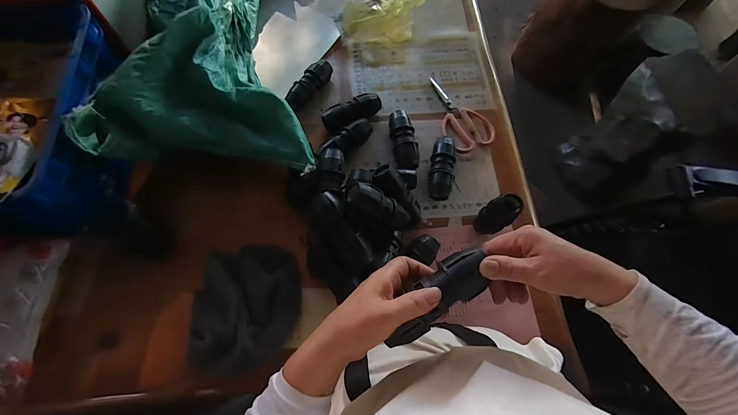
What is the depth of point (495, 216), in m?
0.515
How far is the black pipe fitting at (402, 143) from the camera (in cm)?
60.4
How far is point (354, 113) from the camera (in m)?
0.599
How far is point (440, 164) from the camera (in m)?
0.568
